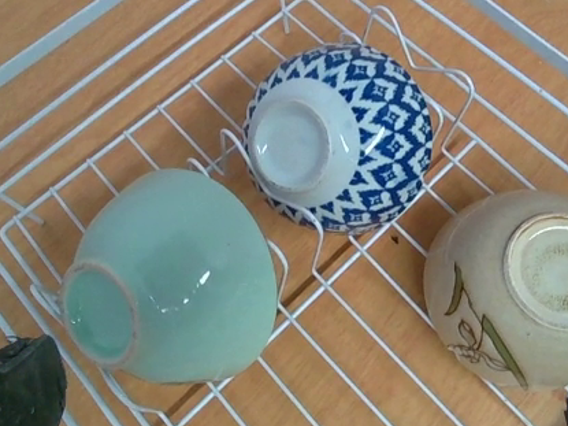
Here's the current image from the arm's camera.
The blue patterned bowl near <337, 130> or the rack near <28, 214>: which is closer to the fingertips of the gripper?
blue patterned bowl
Which side of the image would the blue patterned bowl near <337, 130> move toward on its way to the pale green bowl near <170, 295>, the left or the right?
left
I need the image direction: is the pale green bowl near <170, 295> up or down from the rack near <28, 214> in this shot?
down
To end up at the rack near <28, 214>, does the pale green bowl near <170, 295> have to move farther from the camera or closer to it?
farther
